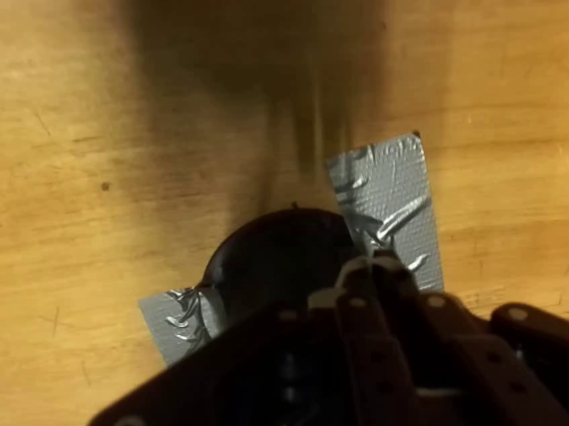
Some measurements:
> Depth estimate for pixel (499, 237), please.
approximately 27.5 cm
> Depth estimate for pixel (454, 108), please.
approximately 23.8 cm
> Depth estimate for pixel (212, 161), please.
approximately 23.5 cm
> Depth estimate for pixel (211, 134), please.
approximately 22.9 cm
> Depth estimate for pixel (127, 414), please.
approximately 8.7 cm
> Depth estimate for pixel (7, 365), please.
approximately 27.3 cm
